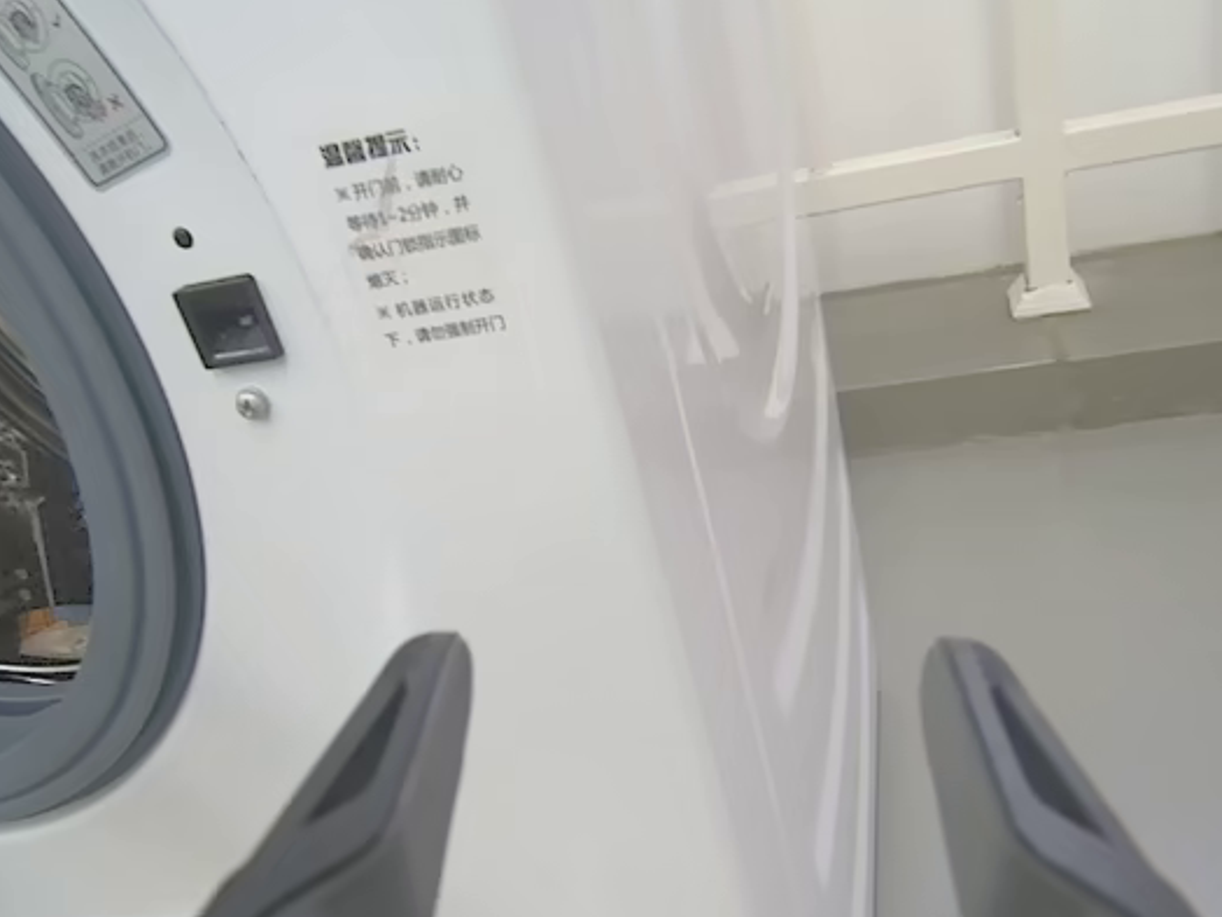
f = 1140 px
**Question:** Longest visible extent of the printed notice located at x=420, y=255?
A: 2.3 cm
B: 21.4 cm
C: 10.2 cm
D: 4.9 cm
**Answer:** D

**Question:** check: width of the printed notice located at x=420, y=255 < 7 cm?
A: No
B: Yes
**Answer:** B

